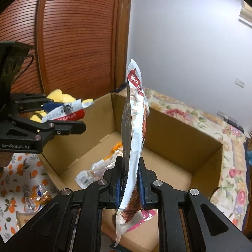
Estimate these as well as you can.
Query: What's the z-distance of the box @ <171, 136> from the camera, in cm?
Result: 26.0
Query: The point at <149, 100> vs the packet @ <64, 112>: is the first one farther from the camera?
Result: Yes.
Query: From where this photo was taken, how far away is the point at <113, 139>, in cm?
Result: 35.2
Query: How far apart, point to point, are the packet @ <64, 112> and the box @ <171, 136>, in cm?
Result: 22.3
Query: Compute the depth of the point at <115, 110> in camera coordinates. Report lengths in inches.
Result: 13.3
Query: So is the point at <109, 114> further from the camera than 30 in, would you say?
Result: No.
